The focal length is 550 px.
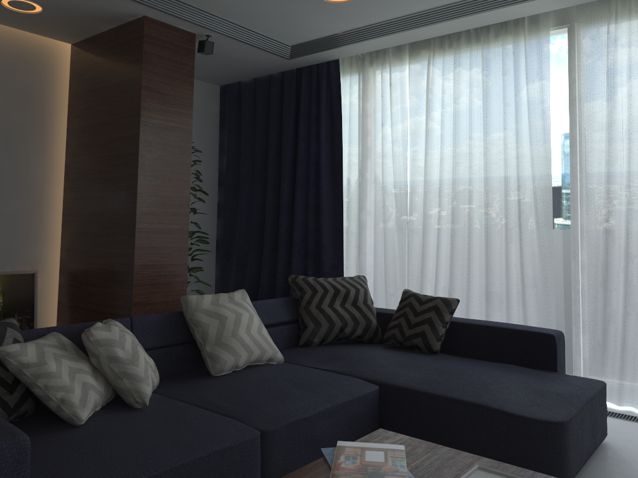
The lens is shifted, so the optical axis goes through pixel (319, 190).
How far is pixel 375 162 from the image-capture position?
4.61 meters

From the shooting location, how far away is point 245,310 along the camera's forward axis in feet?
9.85

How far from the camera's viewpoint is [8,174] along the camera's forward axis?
4.25 m

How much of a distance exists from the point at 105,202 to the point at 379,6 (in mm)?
2408

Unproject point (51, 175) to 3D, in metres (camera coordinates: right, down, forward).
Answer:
(-2.19, -0.12, 4.51)

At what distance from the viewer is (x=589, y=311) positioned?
3.49 m

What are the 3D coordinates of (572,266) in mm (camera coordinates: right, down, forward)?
(1696, 511, 3686)

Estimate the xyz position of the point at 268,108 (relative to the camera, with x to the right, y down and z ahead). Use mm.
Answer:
(-491, -798, 5392)

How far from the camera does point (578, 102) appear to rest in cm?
362

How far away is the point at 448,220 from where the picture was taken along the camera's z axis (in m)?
4.22

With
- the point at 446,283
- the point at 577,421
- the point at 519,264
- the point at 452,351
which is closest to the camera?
the point at 577,421

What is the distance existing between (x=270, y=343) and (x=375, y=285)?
1.70 metres

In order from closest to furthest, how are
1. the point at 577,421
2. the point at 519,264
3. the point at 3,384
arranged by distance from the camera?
the point at 3,384, the point at 577,421, the point at 519,264

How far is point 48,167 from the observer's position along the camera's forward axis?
4494 millimetres

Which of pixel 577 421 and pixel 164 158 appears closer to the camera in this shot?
pixel 577 421

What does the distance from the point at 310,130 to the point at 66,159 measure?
2056 millimetres

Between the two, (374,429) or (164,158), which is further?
(164,158)

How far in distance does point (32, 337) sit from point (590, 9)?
3.72 meters

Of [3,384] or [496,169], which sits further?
[496,169]

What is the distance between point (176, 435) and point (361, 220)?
114 inches

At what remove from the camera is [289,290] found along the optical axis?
16.7 feet

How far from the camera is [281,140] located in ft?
17.3

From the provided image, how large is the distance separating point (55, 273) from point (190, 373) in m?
2.29
